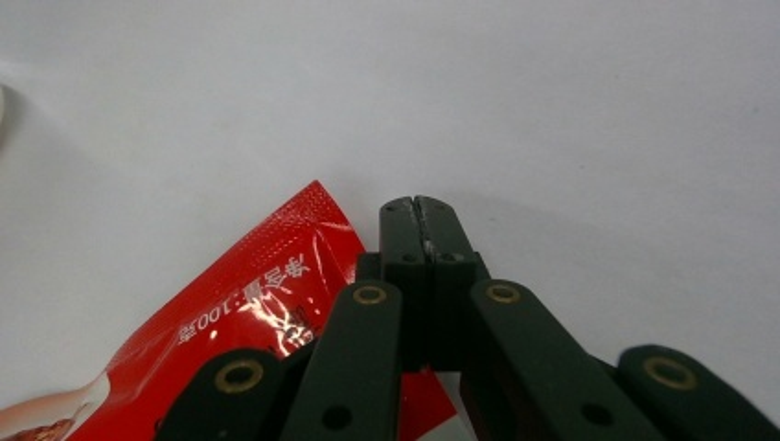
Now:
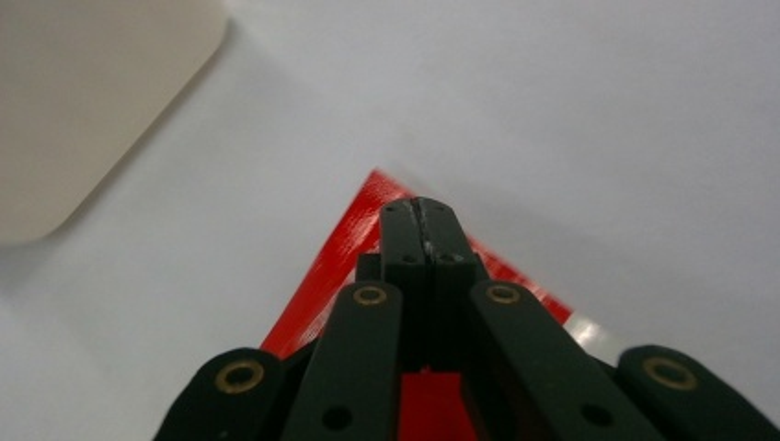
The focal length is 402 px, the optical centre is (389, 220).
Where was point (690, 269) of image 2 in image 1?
hidden
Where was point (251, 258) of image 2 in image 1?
[40, 382]
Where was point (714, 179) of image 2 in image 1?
[480, 216]
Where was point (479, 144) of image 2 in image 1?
[265, 212]
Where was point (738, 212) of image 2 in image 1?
[502, 248]
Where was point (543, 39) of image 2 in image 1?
[320, 86]
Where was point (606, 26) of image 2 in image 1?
[377, 65]
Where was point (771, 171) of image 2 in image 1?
[527, 201]
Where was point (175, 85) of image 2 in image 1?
out of view
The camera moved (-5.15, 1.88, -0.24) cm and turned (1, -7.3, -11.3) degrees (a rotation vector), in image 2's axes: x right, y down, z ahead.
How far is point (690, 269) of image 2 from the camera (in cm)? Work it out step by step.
In image 1: hidden, so can't triangulate
Depth by eye ≈ 10.4 cm
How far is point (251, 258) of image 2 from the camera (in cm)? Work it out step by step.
In image 1: (40, 382)
Lens distortion: small
Without the rotation = (40, 382) rotated by (-1, 7.3, 11.3) degrees = (97, 314)
Parallax in x = 97 - 251 = -154 px
Pixels from centre = 97 - 389 = -292 px
Depth = (focal length · move right - pixels from centre · move ahead) / parallax = (402 · (-5.15) - (-292) · (-0.24)) / (-154) = (-2070.3 - 70.08) / (-154) = -2140.38 / (-154) = 13.9 cm
